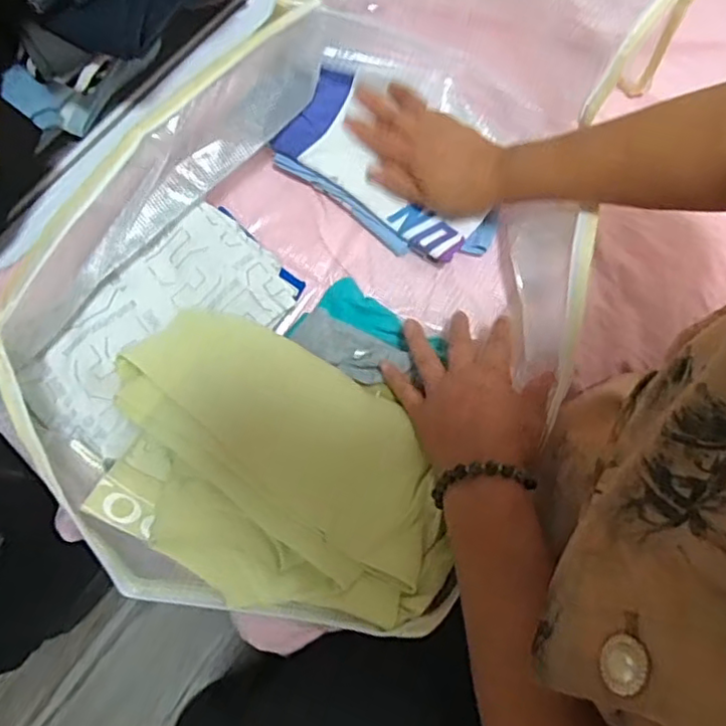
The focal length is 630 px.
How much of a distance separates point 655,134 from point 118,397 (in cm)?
41.8

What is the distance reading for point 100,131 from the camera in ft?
2.033

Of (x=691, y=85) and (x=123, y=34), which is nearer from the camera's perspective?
(x=123, y=34)

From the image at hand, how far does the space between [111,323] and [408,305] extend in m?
0.247

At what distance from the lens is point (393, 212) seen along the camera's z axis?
0.555 metres

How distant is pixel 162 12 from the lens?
532mm

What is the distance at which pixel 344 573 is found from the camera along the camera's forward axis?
1.348 ft

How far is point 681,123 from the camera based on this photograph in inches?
15.65

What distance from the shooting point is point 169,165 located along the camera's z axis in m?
0.509

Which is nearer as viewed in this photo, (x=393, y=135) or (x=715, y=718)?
(x=715, y=718)

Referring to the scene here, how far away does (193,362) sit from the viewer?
472 millimetres

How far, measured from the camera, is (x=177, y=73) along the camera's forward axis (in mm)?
643

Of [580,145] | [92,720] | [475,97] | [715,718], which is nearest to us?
[715,718]

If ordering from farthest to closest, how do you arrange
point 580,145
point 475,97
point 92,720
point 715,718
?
point 92,720, point 475,97, point 580,145, point 715,718

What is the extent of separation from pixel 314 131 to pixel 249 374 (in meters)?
0.242

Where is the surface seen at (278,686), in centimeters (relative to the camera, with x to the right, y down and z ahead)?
(-6.8, 26.2, 54.3)

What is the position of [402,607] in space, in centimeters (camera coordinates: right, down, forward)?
(2.6, 15.3, 41.2)

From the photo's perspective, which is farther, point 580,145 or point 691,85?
point 691,85

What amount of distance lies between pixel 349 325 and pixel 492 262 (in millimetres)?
151

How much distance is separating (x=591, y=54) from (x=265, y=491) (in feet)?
1.719

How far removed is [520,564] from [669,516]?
0.479ft

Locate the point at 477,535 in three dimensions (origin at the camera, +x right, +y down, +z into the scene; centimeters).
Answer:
(6.7, 9.9, 37.5)

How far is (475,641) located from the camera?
347 millimetres
